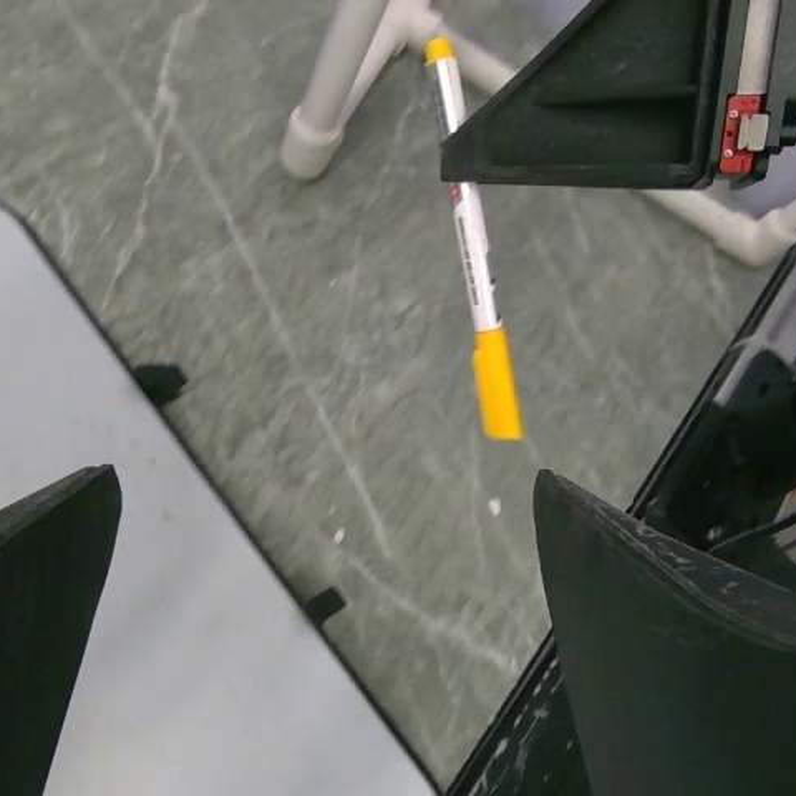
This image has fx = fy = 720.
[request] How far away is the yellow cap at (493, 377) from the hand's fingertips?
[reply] 117 millimetres
